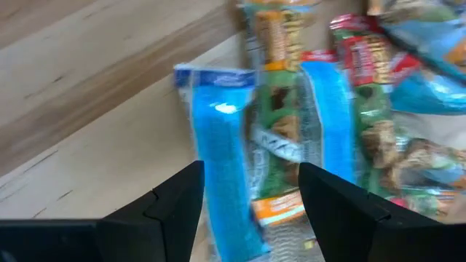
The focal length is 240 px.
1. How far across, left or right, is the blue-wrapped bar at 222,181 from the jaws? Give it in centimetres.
1.7 centimetres to the left
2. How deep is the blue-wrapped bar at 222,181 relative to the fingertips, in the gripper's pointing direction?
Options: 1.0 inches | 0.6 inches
0.6 inches
